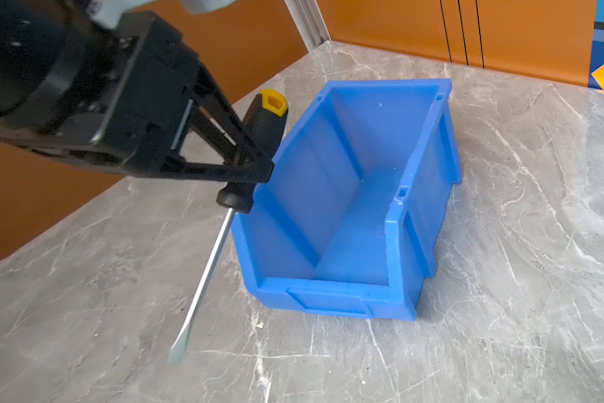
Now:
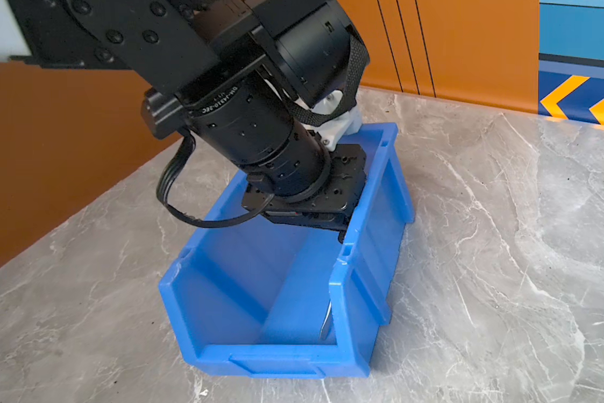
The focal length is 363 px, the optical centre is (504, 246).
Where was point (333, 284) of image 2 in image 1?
[389, 222]
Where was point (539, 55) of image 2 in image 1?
[595, 23]
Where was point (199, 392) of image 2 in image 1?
[255, 324]
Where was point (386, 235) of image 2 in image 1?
[435, 191]
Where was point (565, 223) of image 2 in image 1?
out of view
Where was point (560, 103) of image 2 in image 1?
out of view
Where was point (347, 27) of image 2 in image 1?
moved
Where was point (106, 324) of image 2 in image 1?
[175, 258]
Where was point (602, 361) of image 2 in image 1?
out of view
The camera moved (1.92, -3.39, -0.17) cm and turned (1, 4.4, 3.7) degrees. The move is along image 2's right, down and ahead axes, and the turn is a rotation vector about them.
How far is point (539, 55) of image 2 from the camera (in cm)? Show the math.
In image 1: (595, 23)
Lens distortion: small, but non-square pixels can throw off triangulation
Depth ≈ 56.0 cm
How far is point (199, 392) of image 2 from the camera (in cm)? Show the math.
In image 1: (255, 324)
Lens distortion: small, but non-square pixels can throw off triangulation
Depth ≈ 35.2 cm
